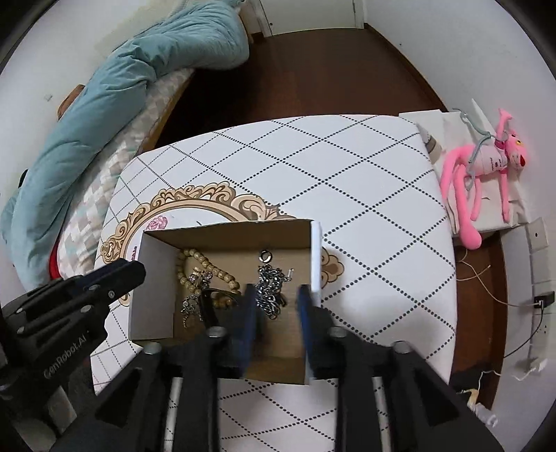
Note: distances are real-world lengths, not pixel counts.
Give me the direct distance from the spot at pixel (211, 188) to the spot at pixel (421, 289). Use a full sentence.
The spot at pixel (421, 289) lies at a distance from the spot at pixel (211, 188) of about 0.285 m.
Which is nearer in depth, the spot at pixel (189, 253) or the spot at pixel (421, 289)? Use a full sentence.
Comparing the spot at pixel (189, 253) and the spot at pixel (421, 289), the smaller distance from the camera belongs to the spot at pixel (421, 289).
Please report the distance between the lens and the spot at pixel (308, 59). Use a full sentence.
From the lens, the spot at pixel (308, 59) is about 1.036 m away.
Looking at this photo, is the spot at pixel (211, 188) or the spot at pixel (426, 291) farther from where the picture was taken? Use a full sentence.
Between the spot at pixel (426, 291) and the spot at pixel (211, 188), the one that lies farther from the camera is the spot at pixel (211, 188).
The spot at pixel (98, 189) or the spot at pixel (429, 206): which one is farther away from the camera? Use a full sentence.
Between the spot at pixel (98, 189) and the spot at pixel (429, 206), the greater distance from the camera belongs to the spot at pixel (98, 189).
What's the distance between the spot at pixel (98, 189) and the spot at pixel (189, 253)? Use a full sentence.
The actual distance between the spot at pixel (98, 189) and the spot at pixel (189, 253) is close to 0.347 m.
Can you estimate how far the spot at pixel (308, 59) is from the spot at pixel (429, 206)? Use a full sentence.
The spot at pixel (429, 206) and the spot at pixel (308, 59) are 1.392 m apart.
